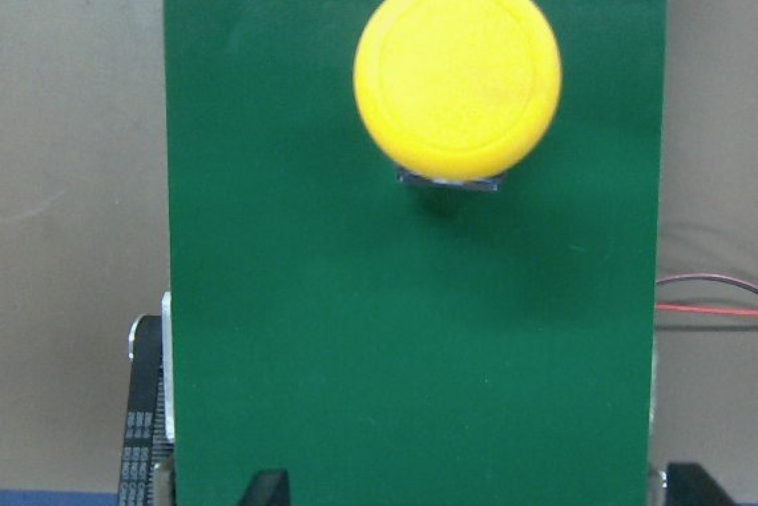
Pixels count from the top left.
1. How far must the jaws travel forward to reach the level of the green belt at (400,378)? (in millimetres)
33 millimetres
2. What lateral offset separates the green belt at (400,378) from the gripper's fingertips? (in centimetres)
left 2.0 centimetres
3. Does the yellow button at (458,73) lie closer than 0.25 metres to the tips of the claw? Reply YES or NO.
YES
